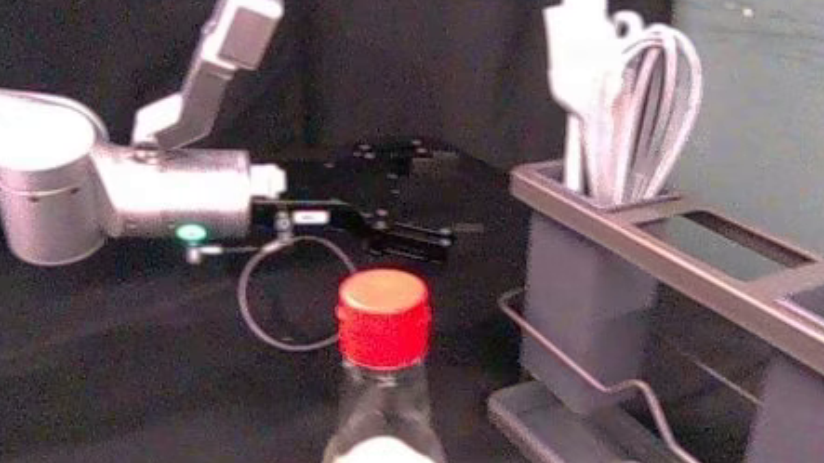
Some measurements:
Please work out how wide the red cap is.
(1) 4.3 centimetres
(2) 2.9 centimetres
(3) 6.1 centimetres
2
